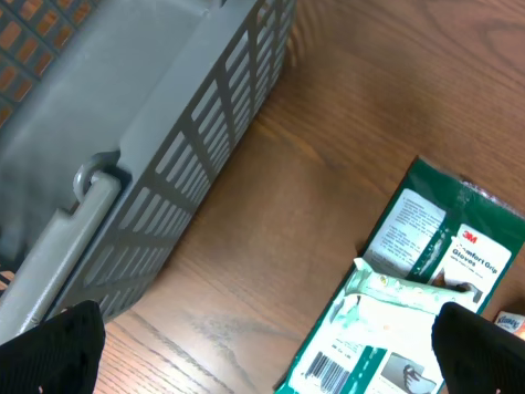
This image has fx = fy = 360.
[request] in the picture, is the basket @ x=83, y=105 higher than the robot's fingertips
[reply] Yes.
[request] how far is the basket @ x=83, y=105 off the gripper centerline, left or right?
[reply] My estimate is 209 mm left.
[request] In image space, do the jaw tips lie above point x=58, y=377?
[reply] Yes.
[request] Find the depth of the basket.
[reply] I'd say 410 mm.
